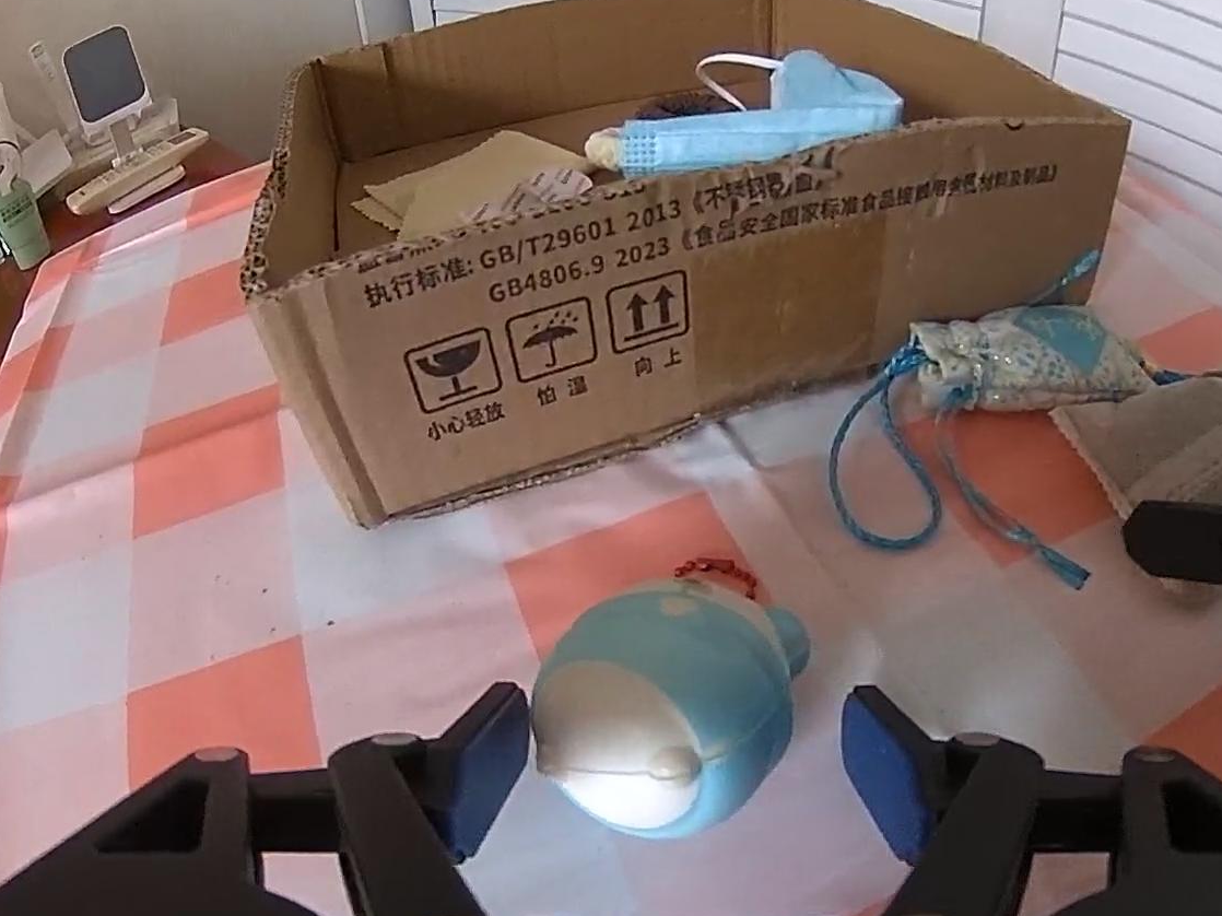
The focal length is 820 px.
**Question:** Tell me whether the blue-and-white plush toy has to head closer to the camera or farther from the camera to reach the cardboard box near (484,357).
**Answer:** farther

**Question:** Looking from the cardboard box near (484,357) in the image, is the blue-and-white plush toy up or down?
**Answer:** down

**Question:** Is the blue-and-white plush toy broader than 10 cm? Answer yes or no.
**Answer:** no

